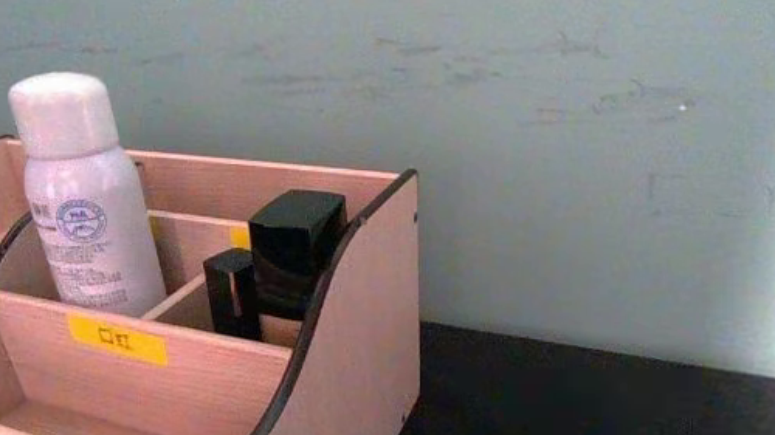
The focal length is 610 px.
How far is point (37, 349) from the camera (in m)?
0.273
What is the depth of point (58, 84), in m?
0.231
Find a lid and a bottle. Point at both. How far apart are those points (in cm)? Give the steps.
Lid: pixel (61, 109), depth ≈ 23.0 cm
Bottle: pixel (82, 178), depth ≈ 24.1 cm
Offset in the image plane ≈ 2.5 cm
Depth offset = 24.1 - 23.0 = 1.1 cm
Straight-line distance = sqrt(offset in the image plane^2 + depth offset^2) = sqrt(2.5^2 + 1.1^2) = 2.7 cm
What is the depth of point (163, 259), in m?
0.304
